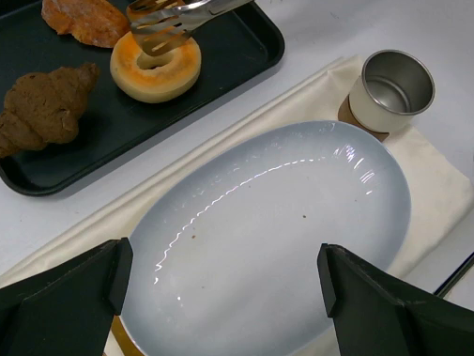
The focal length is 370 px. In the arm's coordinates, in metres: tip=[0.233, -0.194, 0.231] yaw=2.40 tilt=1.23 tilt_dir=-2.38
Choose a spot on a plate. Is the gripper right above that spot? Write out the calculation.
Plate: pixel (223, 301)
Spot straight below the gripper: (194, 302)
Gap right in the picture ~ 0.028 m
Gap up in the picture ~ 0.003 m
Picture right, in the arm's axes = (cos(yaw), sin(yaw)) = (cos(2.40), sin(2.40)) = (-0.737, 0.675)
Picture up, in the arm's axes = (-sin(yaw), cos(yaw)) = (-0.675, -0.737)
Move = gap right * picture right + gap up * picture up = 0.028 * (-0.737, 0.675) + 0.003 * (-0.675, -0.737) = (-0.023, 0.017) m
Goal = tip + move = (0.233, -0.194) + (-0.023, 0.017) = (0.210, -0.177) m
Length of the move = sqrt((-0.023)**2 + 0.017**2) = 0.029 m
Lined up (within 0.02 m)? 0.029 >= 0.02, so no
